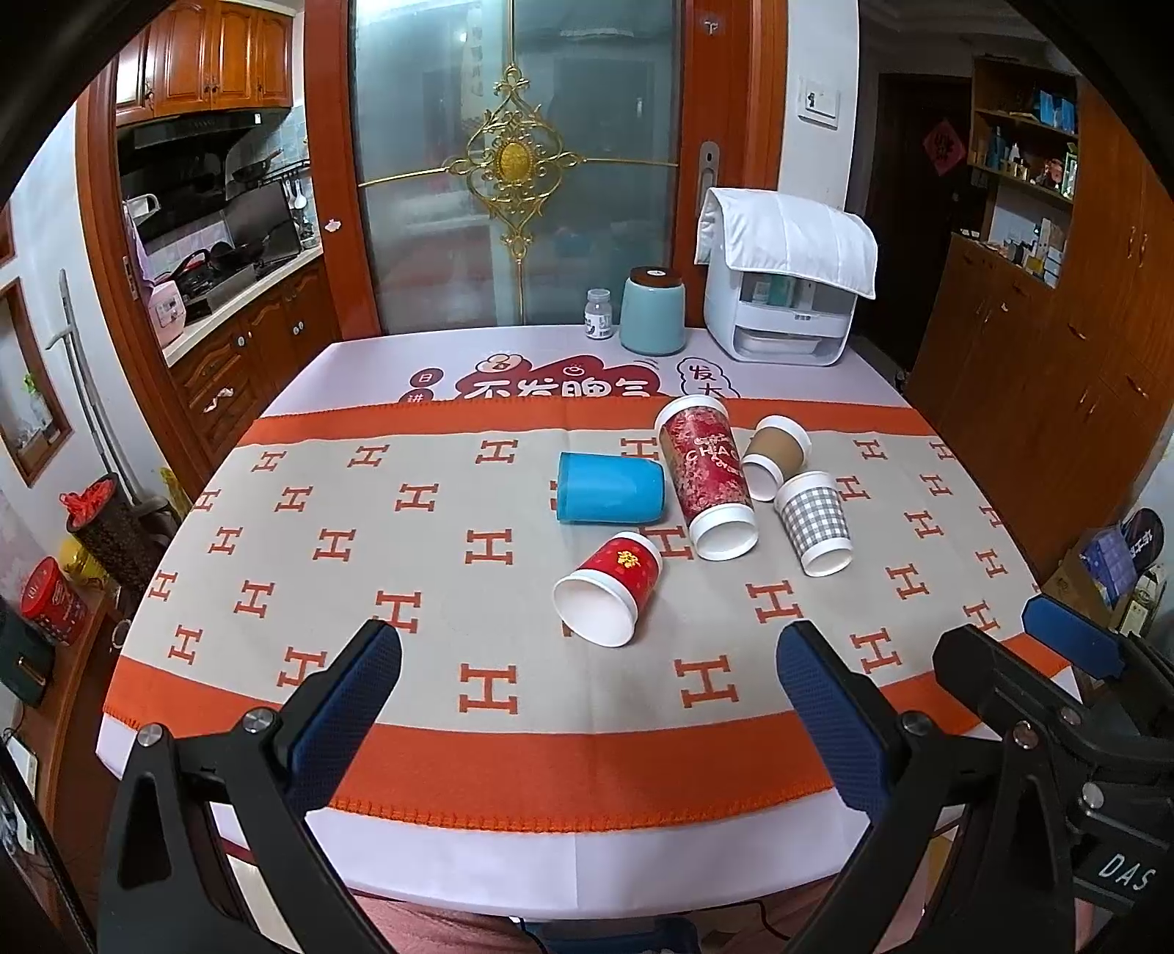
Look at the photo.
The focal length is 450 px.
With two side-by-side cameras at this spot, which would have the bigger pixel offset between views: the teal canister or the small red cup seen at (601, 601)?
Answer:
The small red cup
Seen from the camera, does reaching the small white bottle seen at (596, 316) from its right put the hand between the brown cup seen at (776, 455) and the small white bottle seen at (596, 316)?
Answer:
Yes
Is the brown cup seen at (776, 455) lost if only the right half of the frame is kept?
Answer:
No
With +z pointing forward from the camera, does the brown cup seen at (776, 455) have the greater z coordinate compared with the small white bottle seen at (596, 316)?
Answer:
No
